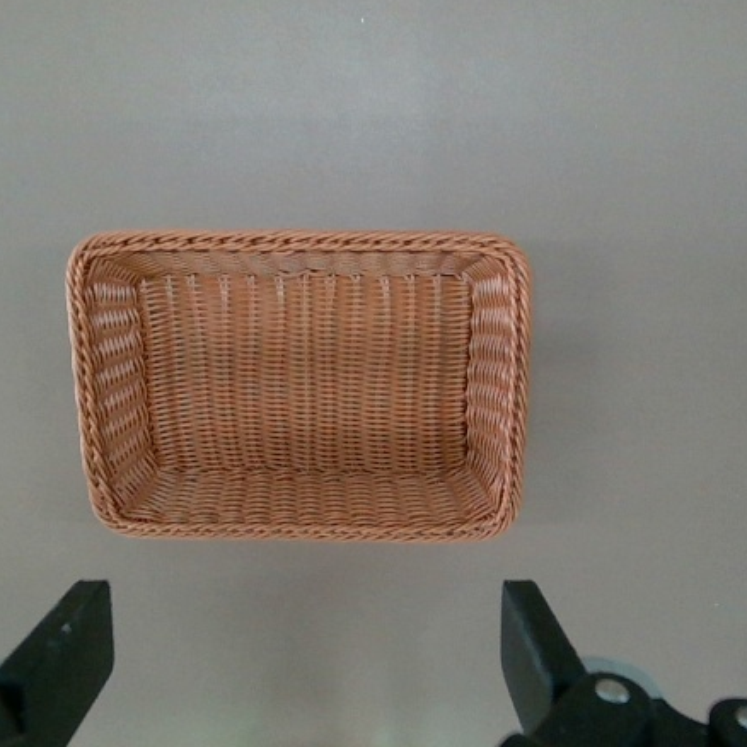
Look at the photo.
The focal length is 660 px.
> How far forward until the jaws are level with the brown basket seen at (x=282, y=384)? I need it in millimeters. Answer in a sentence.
Ignoring sideways offset, the brown basket seen at (x=282, y=384) is ahead of the fingertips along the tool axis by 392 mm.
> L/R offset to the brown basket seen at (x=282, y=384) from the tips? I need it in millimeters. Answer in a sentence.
Compared with the fingertips, the brown basket seen at (x=282, y=384) sits off to the side by 47 mm to the left.
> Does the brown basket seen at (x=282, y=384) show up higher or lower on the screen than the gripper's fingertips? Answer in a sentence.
The brown basket seen at (x=282, y=384) is higher in the frame.
